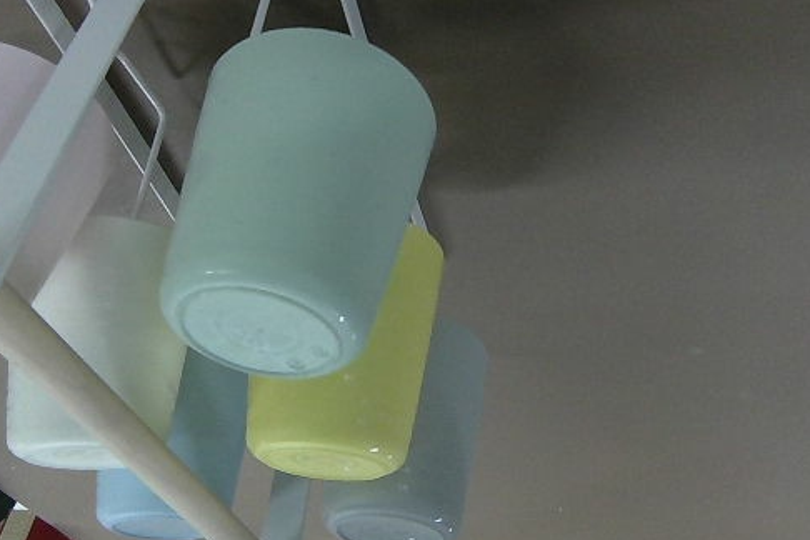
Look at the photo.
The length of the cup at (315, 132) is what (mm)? 100 mm
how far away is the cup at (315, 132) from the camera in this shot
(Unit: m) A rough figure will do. 0.21 m
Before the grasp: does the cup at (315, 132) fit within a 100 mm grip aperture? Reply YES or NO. YES
